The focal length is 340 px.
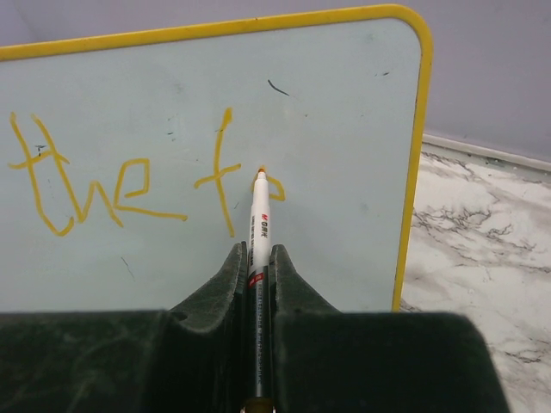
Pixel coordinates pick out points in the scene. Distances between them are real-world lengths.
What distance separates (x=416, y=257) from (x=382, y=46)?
0.888ft

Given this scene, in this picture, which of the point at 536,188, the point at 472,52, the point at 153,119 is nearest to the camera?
the point at 153,119

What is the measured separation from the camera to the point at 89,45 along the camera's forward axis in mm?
156

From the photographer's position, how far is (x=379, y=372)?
0.030 m

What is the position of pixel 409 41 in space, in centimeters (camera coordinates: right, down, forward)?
(6.4, -8.2, 16.3)

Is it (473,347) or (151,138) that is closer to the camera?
(473,347)

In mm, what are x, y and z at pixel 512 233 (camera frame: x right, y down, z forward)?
(271, 28, 385)

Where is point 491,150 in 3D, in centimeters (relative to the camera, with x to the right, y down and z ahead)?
(29.0, -8.1, 45.5)

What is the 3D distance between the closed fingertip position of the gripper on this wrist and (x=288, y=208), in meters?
0.056

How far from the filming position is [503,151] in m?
0.457

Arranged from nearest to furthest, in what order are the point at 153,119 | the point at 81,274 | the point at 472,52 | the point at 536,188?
1. the point at 153,119
2. the point at 81,274
3. the point at 472,52
4. the point at 536,188

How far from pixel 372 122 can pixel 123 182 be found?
14.2cm

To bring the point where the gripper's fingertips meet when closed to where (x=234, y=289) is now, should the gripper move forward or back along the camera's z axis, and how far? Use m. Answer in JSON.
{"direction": "back", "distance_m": 0.056}

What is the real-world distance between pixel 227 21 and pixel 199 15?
394 millimetres

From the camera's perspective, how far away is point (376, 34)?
16.1 centimetres

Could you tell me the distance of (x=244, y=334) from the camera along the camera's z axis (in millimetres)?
93

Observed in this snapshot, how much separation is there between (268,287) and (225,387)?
0.045 m

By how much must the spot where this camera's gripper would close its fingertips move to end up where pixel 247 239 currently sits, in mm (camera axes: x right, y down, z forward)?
(-13, 0, 62)

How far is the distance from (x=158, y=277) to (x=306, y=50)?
6.65 inches

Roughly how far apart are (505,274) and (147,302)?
14.13 inches

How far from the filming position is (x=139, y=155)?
0.184m

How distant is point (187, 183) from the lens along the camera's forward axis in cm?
19.3

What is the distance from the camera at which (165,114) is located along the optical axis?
17.3 cm

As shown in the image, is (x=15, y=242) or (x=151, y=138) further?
(x=15, y=242)

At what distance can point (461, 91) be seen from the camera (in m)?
0.424

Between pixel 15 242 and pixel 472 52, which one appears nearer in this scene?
pixel 15 242

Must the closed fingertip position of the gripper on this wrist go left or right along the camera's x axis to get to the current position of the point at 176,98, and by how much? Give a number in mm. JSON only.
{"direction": "left", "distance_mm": 46}
